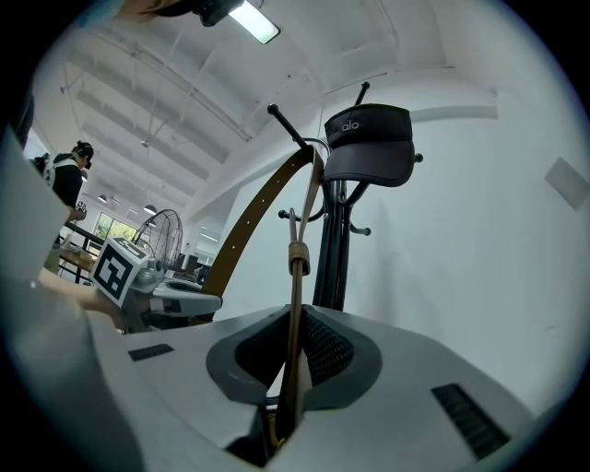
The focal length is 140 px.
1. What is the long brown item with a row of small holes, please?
A belt
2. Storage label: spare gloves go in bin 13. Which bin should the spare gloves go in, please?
Bin 13
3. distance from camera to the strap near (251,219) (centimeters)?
21.3 cm
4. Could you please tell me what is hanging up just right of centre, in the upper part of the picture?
A black visor
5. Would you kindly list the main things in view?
A brown belt and a black visor on a black coat stand, a black-and-white square marker, a fan, a person and part of a gripper are in view.
